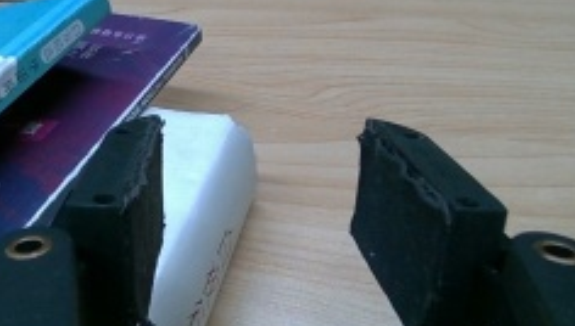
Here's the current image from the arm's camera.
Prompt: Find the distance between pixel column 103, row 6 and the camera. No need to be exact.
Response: 0.17 m

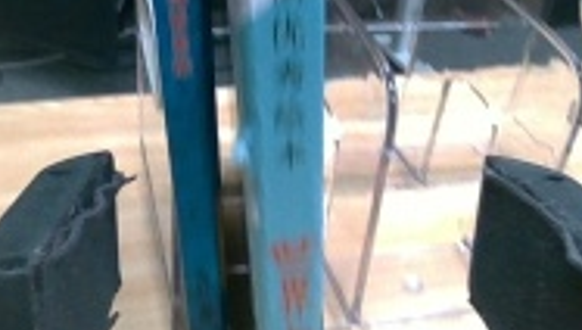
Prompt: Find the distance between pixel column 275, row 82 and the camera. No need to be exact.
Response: 0.08 m

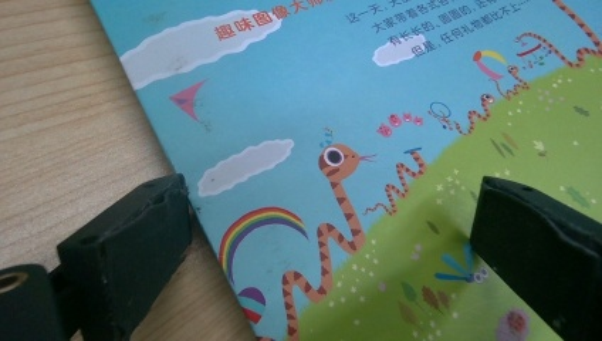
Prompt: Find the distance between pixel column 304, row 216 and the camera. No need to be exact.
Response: 0.09 m

